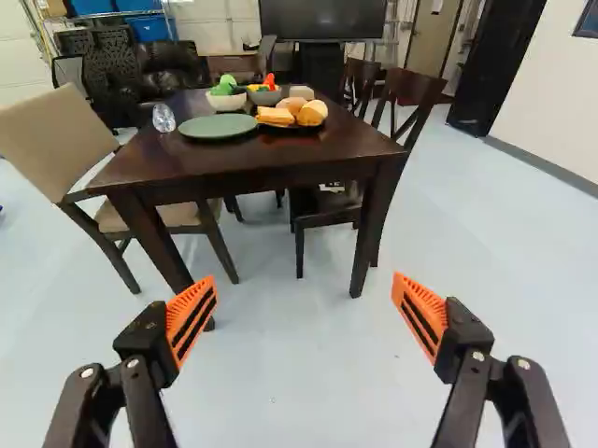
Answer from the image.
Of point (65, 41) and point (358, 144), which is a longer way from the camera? Point (65, 41)
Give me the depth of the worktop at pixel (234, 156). Around 578 millimeters
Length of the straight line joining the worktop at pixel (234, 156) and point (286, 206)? Around 1051 millimeters
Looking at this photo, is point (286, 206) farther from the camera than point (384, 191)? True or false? True
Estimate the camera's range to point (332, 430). Around 701 millimeters
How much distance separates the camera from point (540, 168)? Around 2205 millimeters
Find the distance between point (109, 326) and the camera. Around 929 millimeters
